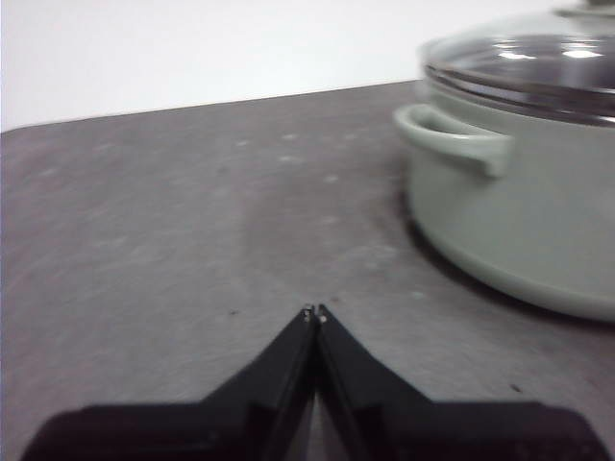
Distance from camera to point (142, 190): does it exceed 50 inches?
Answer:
no
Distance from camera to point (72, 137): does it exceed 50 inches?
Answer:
no
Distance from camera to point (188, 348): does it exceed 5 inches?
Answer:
yes
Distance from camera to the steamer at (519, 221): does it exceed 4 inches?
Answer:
yes
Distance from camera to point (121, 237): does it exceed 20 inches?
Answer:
no
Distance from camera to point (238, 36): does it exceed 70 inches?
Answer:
no
